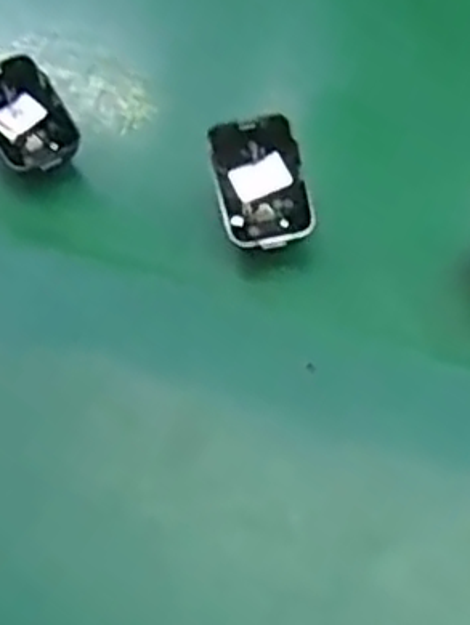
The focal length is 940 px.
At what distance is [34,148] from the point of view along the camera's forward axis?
0.51m

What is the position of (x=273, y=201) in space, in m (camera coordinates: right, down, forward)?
(0.019, -0.056, 0.471)

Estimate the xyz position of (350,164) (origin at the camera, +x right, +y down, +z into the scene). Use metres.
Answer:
(0.100, -0.128, 0.807)

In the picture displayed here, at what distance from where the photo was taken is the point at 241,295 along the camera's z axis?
17.93 inches

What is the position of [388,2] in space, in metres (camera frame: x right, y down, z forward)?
(0.124, -0.250, 0.740)

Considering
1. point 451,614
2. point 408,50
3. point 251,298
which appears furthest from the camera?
point 408,50

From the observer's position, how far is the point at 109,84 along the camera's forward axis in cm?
55.7

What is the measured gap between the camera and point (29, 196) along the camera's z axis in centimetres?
51.1

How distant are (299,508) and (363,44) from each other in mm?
490

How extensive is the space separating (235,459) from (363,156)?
0.46m

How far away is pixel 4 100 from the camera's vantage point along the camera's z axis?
0.51 meters

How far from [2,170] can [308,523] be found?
10.36 inches

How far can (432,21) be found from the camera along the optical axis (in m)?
0.74

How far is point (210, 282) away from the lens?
463mm

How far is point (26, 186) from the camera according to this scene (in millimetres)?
513

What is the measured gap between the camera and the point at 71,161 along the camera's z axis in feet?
1.68

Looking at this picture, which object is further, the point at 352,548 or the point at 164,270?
the point at 164,270

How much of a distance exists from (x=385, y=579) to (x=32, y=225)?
258 mm

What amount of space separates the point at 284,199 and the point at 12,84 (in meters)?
0.17

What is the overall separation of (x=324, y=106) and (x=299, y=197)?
34.8 cm

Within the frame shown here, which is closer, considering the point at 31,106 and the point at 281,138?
the point at 281,138

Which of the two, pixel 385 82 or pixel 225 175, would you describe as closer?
pixel 225 175

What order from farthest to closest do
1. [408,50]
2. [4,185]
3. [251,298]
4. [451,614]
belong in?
1. [408,50]
2. [4,185]
3. [251,298]
4. [451,614]
